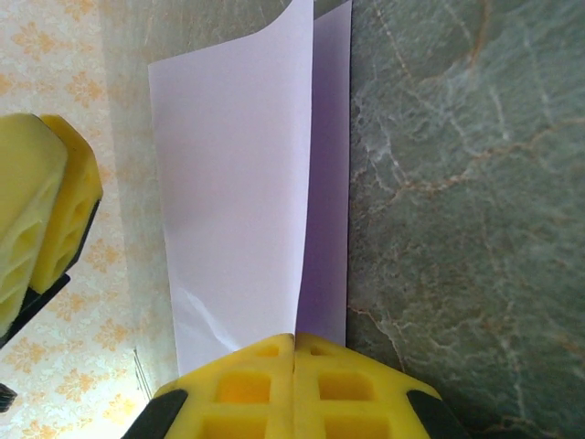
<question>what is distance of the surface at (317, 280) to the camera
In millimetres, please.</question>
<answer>96 mm</answer>
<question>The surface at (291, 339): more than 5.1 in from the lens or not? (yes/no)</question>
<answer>No</answer>
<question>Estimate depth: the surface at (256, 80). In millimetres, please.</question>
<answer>114 mm</answer>
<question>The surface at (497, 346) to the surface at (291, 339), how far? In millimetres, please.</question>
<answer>45 mm</answer>
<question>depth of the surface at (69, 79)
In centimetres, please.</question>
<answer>58 cm</answer>
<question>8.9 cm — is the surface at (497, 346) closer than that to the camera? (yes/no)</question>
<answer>Yes</answer>
